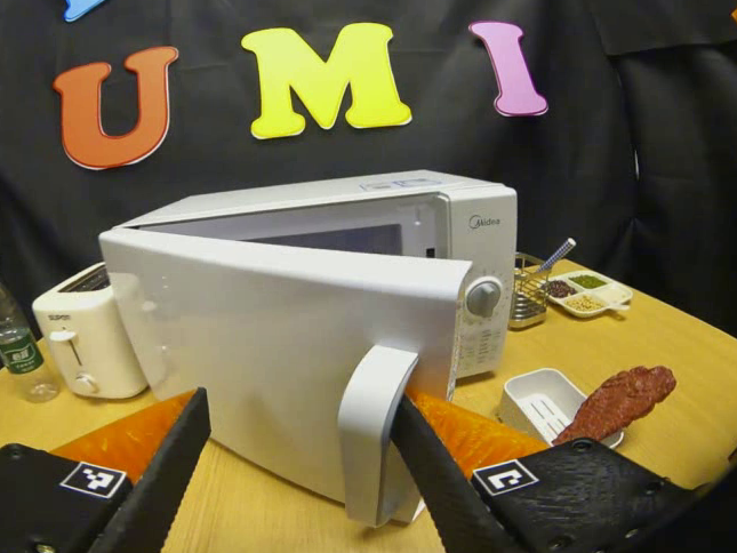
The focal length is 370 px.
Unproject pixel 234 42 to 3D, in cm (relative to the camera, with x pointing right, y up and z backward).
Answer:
(-25.5, 53.9, -56.3)

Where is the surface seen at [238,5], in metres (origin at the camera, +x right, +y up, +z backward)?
(-0.250, 0.651, -0.533)

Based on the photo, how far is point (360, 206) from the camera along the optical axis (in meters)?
0.321

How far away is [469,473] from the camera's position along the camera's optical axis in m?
0.088

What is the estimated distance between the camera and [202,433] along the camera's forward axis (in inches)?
4.94

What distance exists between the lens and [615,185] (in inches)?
30.99

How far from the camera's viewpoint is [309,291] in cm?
15.2

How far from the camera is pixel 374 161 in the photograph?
2.313 feet

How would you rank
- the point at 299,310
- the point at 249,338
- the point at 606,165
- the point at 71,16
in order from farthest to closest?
1. the point at 606,165
2. the point at 71,16
3. the point at 249,338
4. the point at 299,310

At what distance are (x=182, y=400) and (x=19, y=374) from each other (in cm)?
38.5

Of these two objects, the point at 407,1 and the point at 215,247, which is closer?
the point at 215,247

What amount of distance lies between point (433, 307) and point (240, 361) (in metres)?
0.125

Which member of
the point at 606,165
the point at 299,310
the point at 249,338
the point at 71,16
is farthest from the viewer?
the point at 606,165

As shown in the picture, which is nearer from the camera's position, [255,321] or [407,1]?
[255,321]

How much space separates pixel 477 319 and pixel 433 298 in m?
0.245

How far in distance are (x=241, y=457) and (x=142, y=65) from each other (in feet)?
2.606

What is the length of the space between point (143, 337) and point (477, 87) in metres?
0.816

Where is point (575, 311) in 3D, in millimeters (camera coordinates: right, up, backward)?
(316, -69, -491)

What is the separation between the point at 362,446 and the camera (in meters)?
0.137

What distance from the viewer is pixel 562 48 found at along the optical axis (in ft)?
2.236

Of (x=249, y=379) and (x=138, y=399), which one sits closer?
(x=249, y=379)

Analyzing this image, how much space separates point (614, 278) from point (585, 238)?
15.9 cm

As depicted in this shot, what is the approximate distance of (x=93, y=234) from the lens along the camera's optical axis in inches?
22.92
